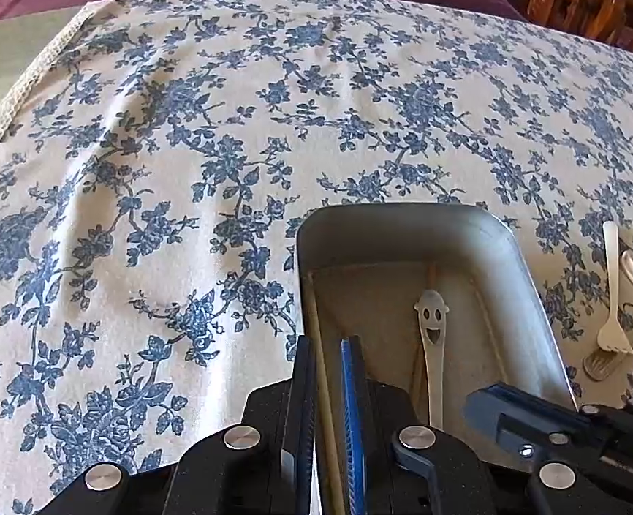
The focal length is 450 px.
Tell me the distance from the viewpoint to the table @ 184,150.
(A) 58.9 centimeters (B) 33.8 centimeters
(B)
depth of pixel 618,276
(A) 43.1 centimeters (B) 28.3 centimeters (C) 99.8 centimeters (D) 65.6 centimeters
(B)
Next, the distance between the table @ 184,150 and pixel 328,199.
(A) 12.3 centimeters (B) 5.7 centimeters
(A)
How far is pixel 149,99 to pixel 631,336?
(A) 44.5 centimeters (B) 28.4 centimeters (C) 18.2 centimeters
(A)
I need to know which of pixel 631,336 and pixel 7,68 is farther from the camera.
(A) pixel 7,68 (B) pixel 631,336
(A)
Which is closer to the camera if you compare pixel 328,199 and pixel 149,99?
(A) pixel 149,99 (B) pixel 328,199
(B)
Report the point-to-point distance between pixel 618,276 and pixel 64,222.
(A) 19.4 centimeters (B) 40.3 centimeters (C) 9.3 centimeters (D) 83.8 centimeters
(B)
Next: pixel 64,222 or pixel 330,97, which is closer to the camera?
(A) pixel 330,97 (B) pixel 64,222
(B)
